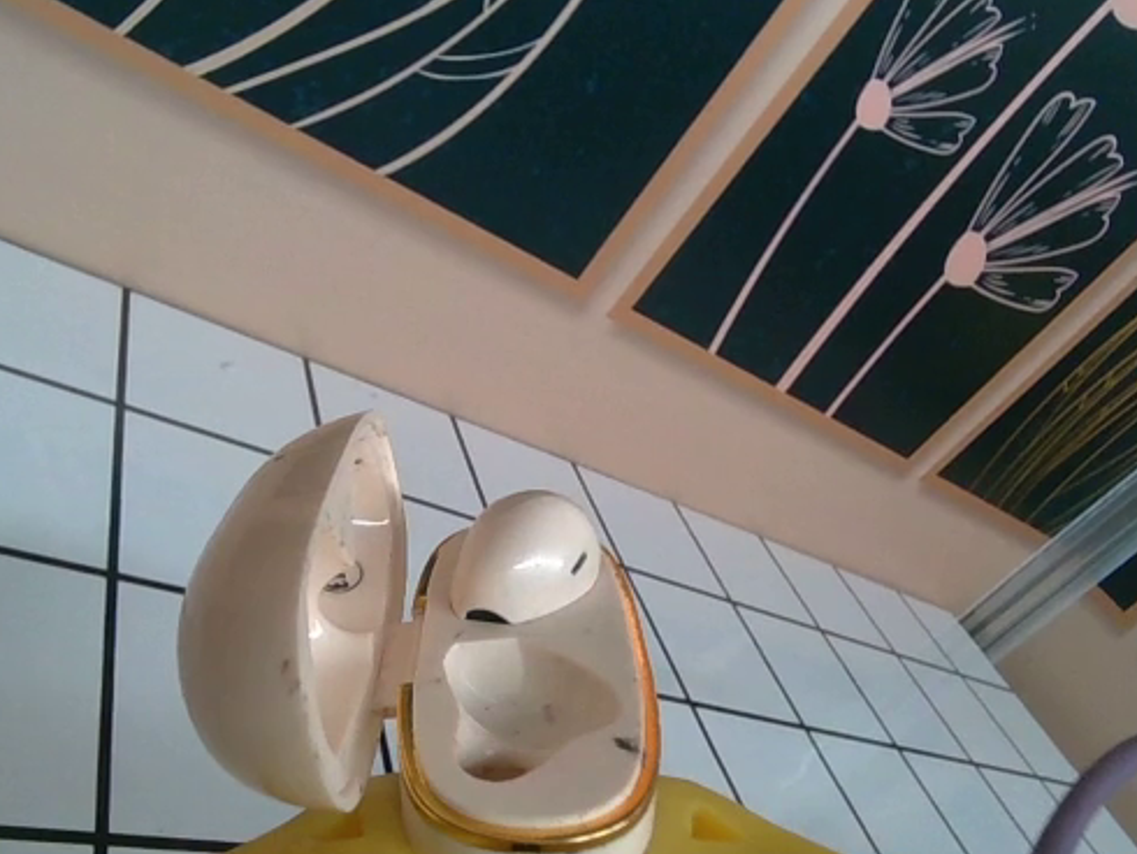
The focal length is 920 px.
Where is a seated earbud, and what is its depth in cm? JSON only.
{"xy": [532, 551], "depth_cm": 9.1}
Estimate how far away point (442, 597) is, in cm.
9.3
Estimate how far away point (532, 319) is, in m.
0.539
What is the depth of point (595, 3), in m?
0.429
